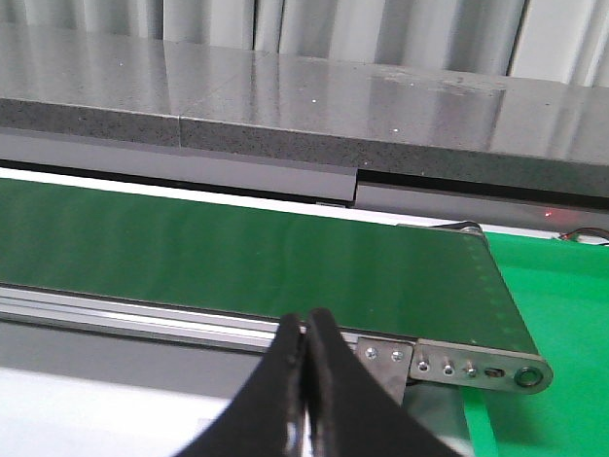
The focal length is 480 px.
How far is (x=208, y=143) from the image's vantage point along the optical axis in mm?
576

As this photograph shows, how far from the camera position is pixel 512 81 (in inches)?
39.59

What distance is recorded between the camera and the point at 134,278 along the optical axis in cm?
31.8

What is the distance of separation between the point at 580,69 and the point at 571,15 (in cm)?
11.5

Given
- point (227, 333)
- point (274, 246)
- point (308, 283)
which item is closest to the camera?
point (227, 333)

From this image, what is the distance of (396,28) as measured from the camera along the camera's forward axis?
1092 mm

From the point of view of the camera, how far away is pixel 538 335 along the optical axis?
0.41 meters

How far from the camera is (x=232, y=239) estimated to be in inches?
14.71

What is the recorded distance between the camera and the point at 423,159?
556mm

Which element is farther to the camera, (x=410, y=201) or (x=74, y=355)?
(x=410, y=201)

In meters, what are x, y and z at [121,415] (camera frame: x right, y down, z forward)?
(-0.116, 0.118, 0.307)

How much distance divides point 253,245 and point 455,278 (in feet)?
0.50

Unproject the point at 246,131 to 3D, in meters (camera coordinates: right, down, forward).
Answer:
(-0.069, -0.115, 0.565)

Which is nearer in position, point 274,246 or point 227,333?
point 227,333

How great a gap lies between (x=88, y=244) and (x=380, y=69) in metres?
0.80

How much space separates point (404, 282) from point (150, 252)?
18.4 centimetres

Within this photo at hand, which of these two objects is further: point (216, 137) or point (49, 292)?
point (216, 137)

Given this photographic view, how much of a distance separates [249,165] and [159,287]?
310 millimetres

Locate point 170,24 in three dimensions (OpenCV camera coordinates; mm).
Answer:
(-312, -475, 1112)

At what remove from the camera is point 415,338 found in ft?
0.95

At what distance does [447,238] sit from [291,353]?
33.7 centimetres

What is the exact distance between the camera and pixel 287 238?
383 mm

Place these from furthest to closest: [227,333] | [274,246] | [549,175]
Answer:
[549,175]
[274,246]
[227,333]
